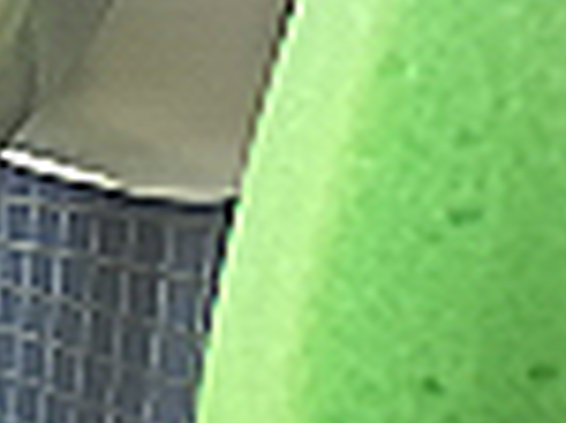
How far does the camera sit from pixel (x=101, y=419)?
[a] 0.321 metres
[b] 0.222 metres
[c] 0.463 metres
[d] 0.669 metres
d
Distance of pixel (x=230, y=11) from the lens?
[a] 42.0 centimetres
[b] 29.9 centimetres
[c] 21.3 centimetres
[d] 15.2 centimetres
a
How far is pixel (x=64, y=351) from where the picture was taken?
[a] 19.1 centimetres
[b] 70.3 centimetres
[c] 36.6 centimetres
b
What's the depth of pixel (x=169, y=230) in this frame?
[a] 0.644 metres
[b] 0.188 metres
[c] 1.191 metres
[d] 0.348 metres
a
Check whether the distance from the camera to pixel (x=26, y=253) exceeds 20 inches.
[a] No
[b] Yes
b
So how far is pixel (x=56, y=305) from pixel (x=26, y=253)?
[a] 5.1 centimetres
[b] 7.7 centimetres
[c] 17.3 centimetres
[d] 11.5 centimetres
b
